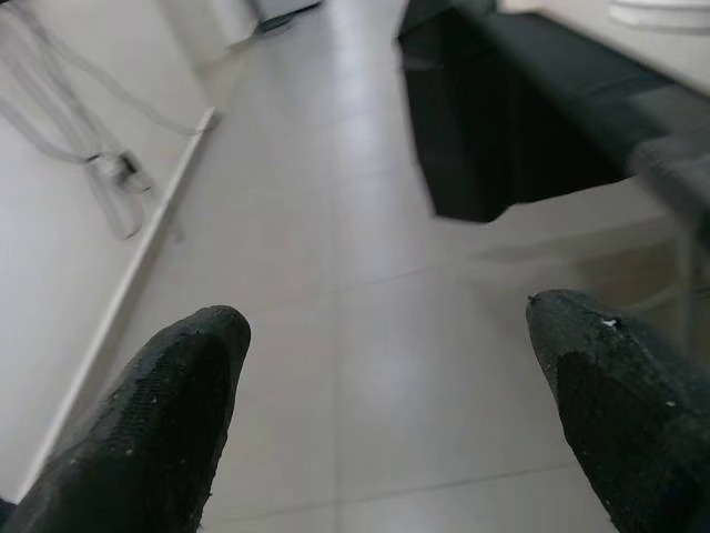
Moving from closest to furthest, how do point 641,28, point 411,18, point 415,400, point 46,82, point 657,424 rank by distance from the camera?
1. point 657,424
2. point 641,28
3. point 411,18
4. point 415,400
5. point 46,82

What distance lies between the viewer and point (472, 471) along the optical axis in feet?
2.677

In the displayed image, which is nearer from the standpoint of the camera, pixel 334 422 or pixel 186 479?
pixel 186 479

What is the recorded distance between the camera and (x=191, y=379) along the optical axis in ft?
0.237

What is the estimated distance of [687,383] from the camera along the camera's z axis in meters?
0.062

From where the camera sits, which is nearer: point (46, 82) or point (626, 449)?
point (626, 449)

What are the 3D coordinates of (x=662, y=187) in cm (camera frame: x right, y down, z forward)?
(13.7, -3.7, 20.6)

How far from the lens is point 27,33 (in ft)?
3.849

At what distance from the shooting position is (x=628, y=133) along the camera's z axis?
0.231 metres

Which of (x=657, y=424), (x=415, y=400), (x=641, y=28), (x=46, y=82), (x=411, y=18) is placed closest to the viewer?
(x=657, y=424)

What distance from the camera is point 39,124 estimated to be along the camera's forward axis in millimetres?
1152

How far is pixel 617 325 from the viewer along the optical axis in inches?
2.91

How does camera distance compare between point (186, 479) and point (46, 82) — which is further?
point (46, 82)

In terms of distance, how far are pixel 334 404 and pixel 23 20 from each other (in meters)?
1.277

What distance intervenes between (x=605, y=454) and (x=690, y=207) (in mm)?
163

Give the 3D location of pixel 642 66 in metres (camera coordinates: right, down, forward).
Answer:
(0.155, -0.111, 0.249)

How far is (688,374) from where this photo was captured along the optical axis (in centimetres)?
6.3

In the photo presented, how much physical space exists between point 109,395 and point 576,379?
0.077 metres

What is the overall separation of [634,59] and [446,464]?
0.754 m

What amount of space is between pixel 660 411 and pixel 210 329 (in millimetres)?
73

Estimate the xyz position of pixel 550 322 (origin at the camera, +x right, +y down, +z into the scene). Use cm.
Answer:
(3.7, 1.1, 9.0)

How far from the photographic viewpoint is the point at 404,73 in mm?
804

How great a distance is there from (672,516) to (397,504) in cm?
85.3
